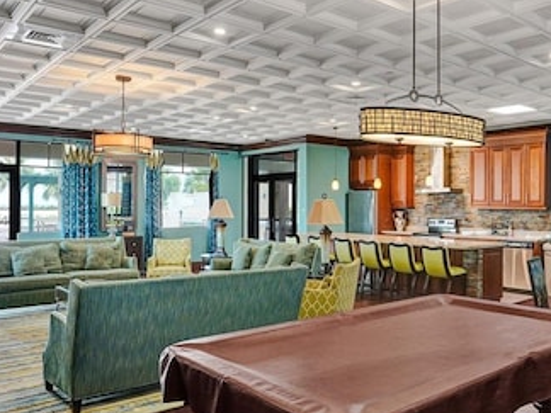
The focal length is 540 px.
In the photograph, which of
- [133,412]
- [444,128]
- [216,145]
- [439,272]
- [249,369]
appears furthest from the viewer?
[216,145]

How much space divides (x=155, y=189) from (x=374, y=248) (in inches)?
218

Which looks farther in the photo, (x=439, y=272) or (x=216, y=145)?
(x=216, y=145)

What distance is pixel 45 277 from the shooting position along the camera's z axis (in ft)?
24.6

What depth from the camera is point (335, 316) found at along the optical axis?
308 cm

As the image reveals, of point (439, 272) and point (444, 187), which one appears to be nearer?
point (439, 272)

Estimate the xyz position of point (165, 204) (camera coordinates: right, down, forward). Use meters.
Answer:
(-2.37, -0.03, 12.23)

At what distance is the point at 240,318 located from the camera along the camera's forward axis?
4.64 metres

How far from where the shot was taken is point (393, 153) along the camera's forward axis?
11.2 m

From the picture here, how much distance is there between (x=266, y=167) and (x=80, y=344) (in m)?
9.20

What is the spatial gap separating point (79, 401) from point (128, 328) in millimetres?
582

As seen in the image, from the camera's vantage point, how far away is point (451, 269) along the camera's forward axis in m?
6.99

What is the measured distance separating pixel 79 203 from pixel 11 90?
3.88 meters

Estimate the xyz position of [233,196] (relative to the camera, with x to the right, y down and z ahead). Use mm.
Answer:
(-929, -233, 12873)

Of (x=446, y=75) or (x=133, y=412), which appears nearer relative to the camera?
(x=133, y=412)

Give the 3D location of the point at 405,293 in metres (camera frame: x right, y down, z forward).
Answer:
(2.13, 1.41, 8.48)

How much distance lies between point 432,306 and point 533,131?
21.2 feet

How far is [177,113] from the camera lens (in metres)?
8.64

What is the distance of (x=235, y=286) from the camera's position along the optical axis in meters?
4.58

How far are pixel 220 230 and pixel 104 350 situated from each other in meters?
6.93

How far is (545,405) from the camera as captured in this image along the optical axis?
2.88 metres

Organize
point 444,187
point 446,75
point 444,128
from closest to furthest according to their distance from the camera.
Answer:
point 444,128 → point 446,75 → point 444,187

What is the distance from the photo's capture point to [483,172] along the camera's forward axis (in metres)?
9.40
